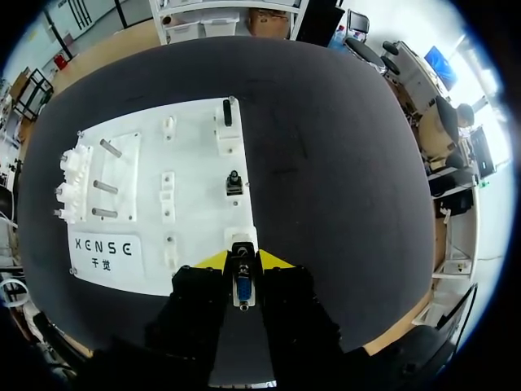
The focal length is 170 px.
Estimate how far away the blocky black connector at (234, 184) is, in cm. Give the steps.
Physical size ≈ 2.5 cm
Endpoints: (234, 170), (234, 195)
Size in pixels = 195 - 170 = 25 px
Depth = focal length · physical size / size in pixels = 170 · 2.5 / 25 = 17.0 cm
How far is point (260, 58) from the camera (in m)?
0.26
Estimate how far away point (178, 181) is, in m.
0.19
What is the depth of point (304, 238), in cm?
19.7
